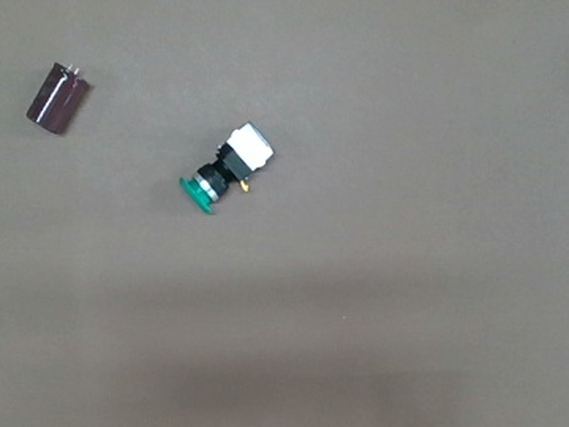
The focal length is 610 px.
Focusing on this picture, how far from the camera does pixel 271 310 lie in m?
0.542

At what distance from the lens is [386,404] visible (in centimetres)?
55.6

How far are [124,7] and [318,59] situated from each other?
6.61 inches

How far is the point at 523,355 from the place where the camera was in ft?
1.851

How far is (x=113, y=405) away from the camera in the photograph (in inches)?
21.08

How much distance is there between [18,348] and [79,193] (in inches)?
5.99

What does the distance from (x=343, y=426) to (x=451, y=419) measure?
10.0cm

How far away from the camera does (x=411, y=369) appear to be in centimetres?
55.6

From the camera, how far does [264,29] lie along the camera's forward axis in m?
0.528

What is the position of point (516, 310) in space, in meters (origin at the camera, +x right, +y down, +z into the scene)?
(0.207, 0.088, 0.561)

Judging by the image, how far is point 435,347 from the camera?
557 mm

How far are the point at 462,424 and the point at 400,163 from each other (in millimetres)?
247

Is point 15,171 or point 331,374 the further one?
point 331,374

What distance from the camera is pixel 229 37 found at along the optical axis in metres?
0.526

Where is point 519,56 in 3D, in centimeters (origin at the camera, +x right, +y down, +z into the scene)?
(19.6, -13.1, 54.7)

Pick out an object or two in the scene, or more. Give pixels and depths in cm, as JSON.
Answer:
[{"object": "dark purple cylinder", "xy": [59, 98], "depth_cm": 49.8}, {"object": "green button", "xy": [226, 168], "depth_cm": 51.4}]
